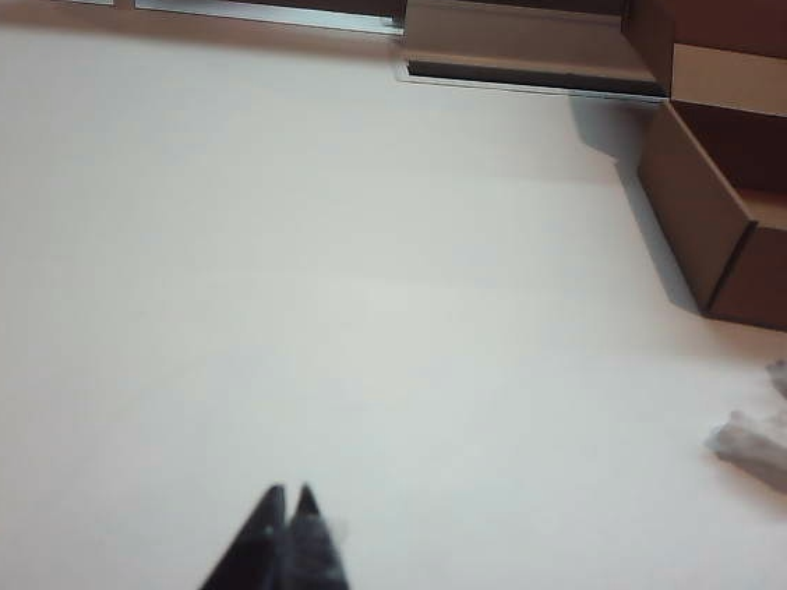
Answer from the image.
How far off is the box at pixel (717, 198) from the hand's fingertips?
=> 0.349 metres
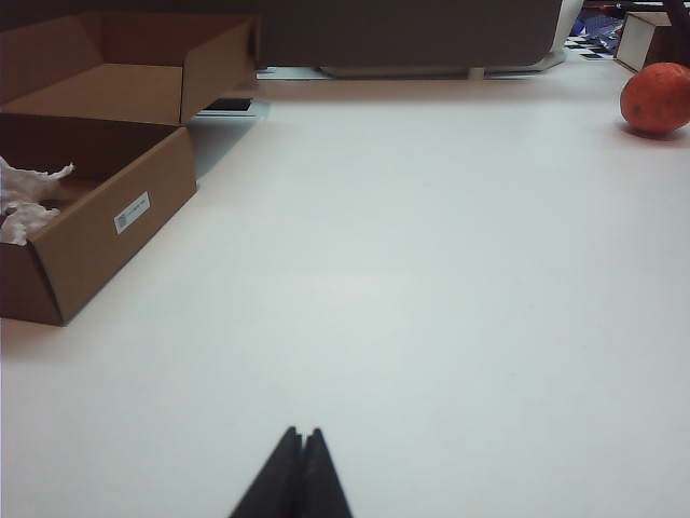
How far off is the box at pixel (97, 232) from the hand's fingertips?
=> 0.280 metres
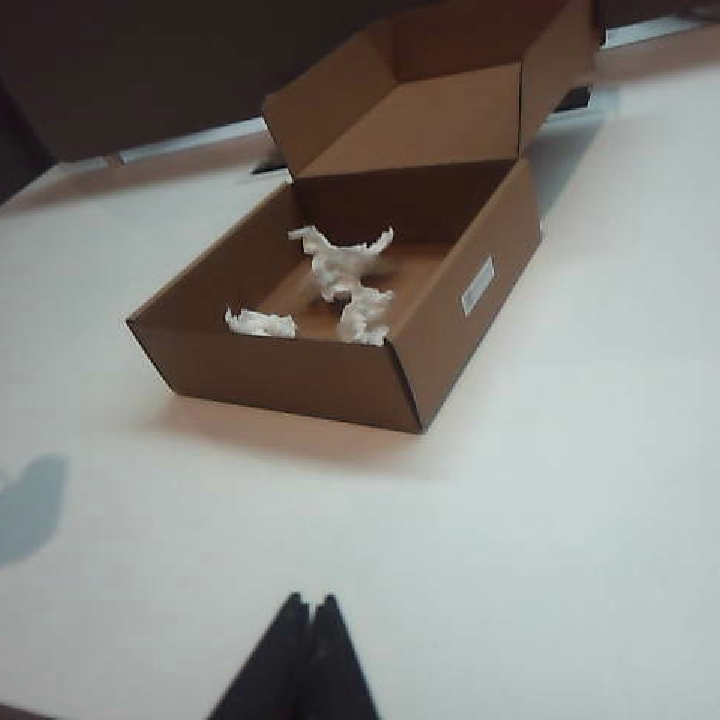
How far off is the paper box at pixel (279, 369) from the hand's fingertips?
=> 0.291 metres
